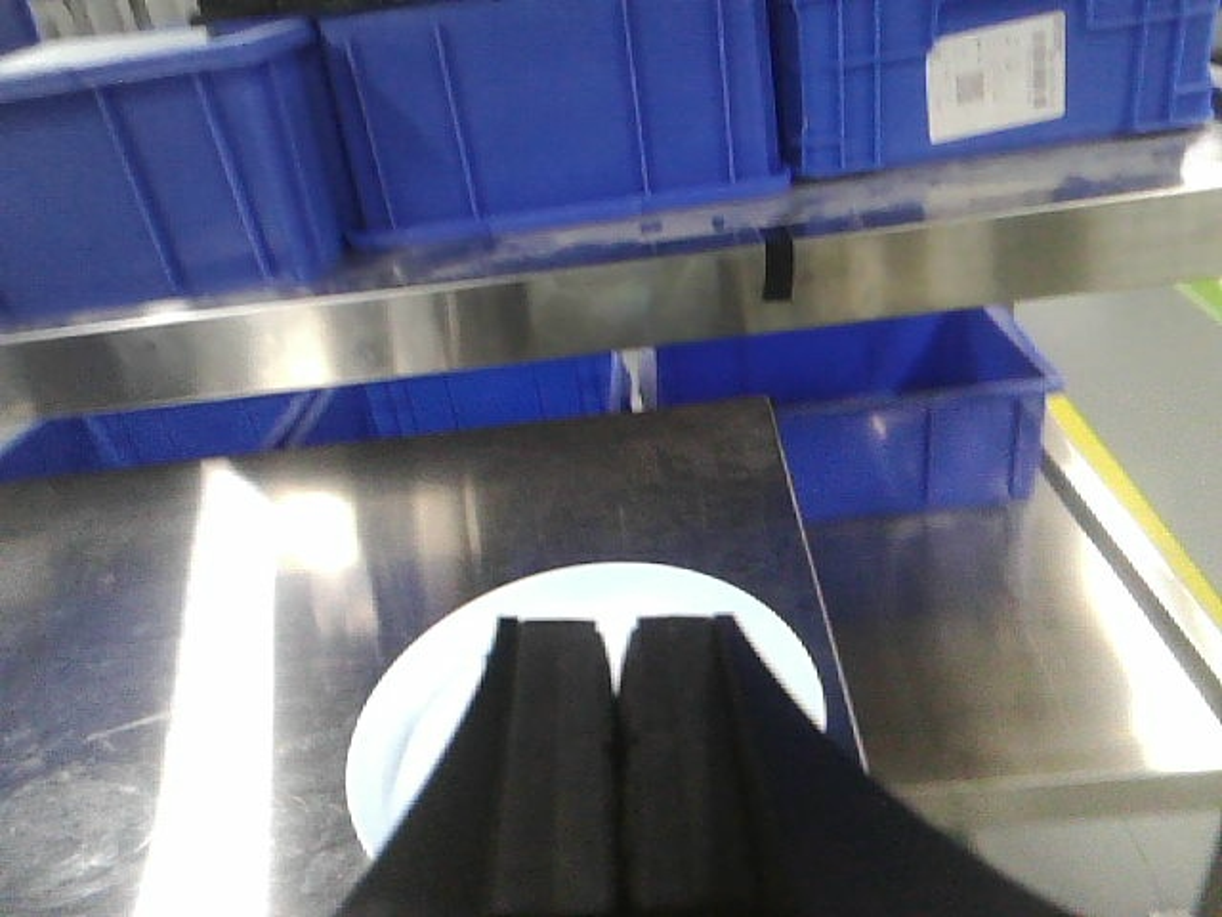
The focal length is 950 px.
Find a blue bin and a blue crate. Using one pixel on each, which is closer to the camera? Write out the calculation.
Blue bin: pixel (493, 115), depth ≈ 67.6 cm
Blue crate: pixel (905, 415), depth ≈ 112.5 cm
Compare the depths: 67.6 < 112.5
Answer: blue bin
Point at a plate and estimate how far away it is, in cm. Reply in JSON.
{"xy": [413, 711], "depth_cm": 40.3}
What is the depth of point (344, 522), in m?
0.56
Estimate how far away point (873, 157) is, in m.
0.71
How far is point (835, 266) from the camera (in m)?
0.57
